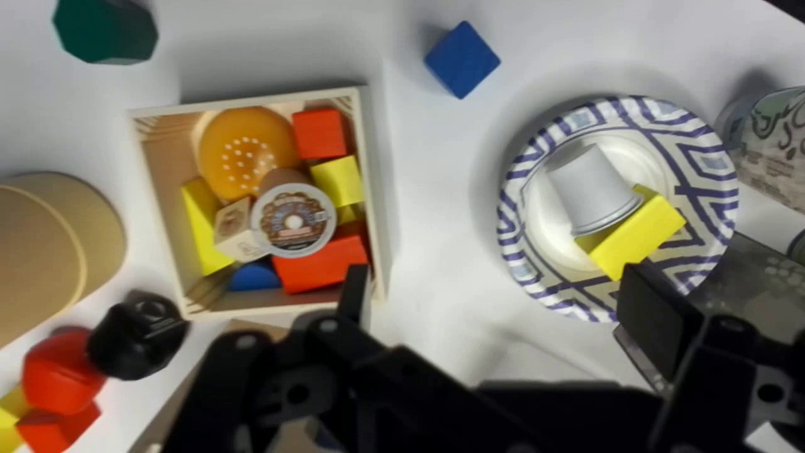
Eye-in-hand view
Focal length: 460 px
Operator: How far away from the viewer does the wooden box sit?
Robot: Approximately 10.6 in.
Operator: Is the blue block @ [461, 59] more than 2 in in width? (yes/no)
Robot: No.
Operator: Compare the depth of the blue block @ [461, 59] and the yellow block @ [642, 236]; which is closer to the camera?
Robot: The blue block.
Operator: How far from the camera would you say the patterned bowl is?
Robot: Approximately 11.3 in.
